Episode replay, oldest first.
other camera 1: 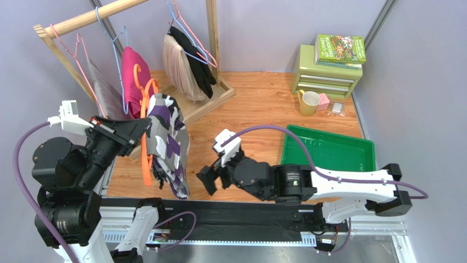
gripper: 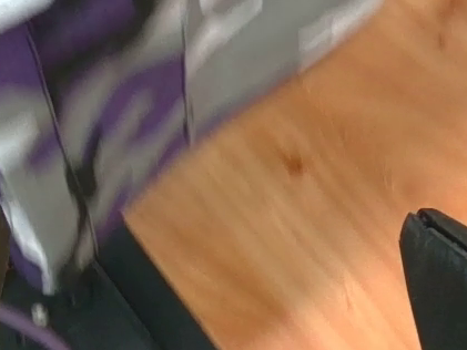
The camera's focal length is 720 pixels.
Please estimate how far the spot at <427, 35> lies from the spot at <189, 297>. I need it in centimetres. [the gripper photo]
25.3 centimeters
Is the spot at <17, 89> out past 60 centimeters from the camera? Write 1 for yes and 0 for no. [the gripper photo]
0
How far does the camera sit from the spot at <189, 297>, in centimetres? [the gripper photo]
47.1 centimeters
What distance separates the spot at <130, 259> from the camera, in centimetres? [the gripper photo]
48.5 centimeters
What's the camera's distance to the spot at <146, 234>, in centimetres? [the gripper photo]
48.9 centimeters
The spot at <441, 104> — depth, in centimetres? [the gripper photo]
50.0 centimeters
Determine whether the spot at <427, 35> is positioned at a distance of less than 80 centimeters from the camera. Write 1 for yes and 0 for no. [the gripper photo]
1
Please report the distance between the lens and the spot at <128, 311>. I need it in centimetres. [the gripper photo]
47.0 centimeters
